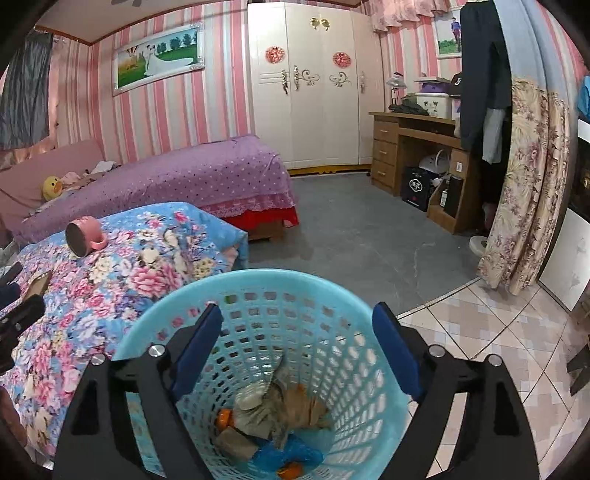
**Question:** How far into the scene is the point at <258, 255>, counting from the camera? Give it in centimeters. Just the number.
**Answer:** 119.4

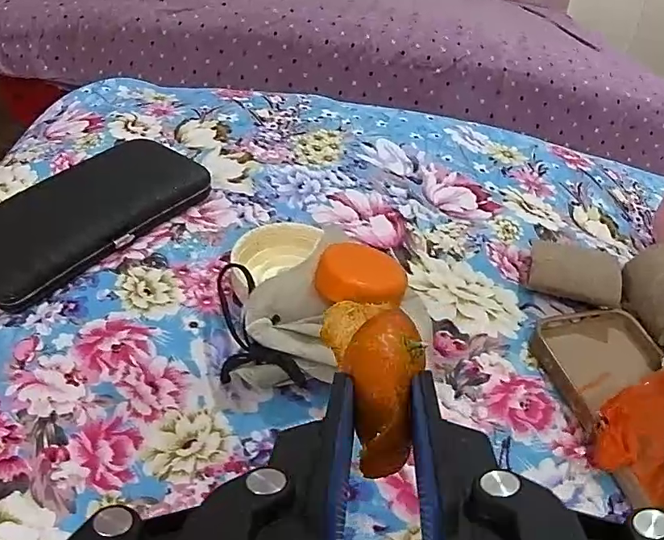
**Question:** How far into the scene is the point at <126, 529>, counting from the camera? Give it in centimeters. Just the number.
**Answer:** 6.4

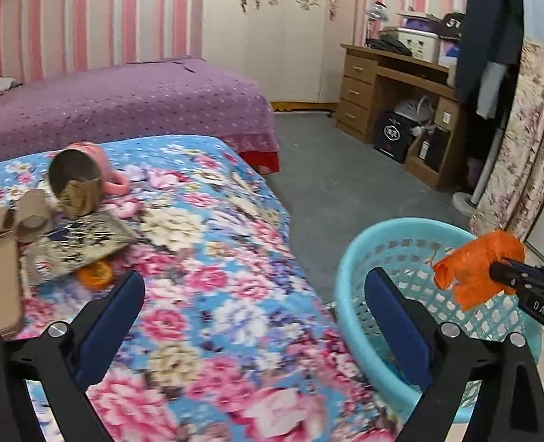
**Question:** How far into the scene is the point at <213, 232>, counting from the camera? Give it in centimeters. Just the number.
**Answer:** 26.9

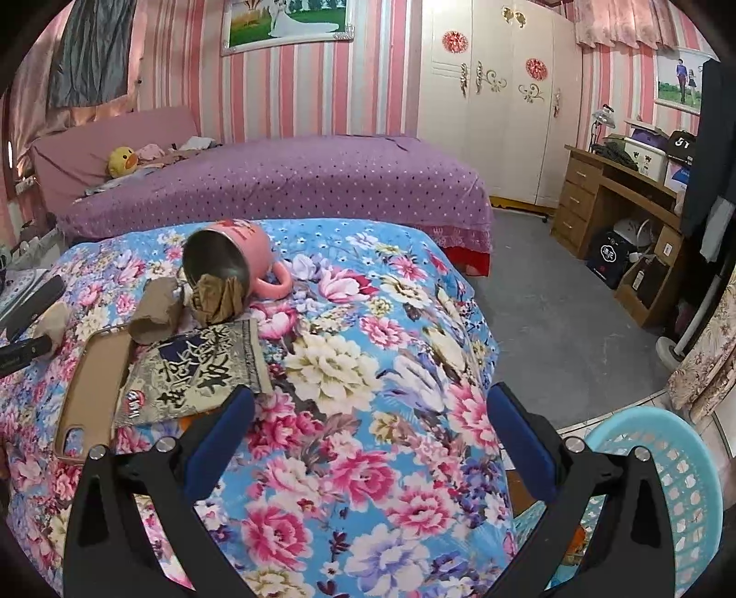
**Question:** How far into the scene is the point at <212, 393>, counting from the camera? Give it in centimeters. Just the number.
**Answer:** 14.0

